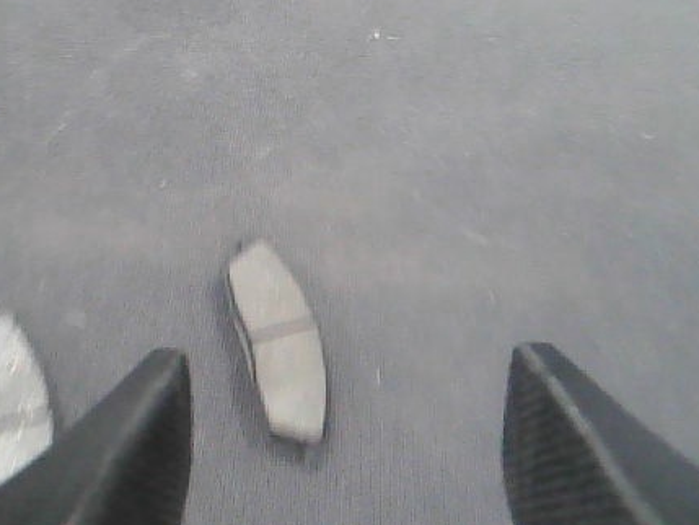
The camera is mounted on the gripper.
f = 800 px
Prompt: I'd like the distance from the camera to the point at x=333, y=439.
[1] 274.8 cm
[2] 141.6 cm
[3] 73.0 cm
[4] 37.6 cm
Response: [4] 37.6 cm

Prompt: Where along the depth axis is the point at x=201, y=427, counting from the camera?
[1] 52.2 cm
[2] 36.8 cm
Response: [2] 36.8 cm

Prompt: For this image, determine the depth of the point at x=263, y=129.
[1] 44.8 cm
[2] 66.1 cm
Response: [1] 44.8 cm

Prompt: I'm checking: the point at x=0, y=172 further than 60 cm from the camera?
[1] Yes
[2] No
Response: [2] No

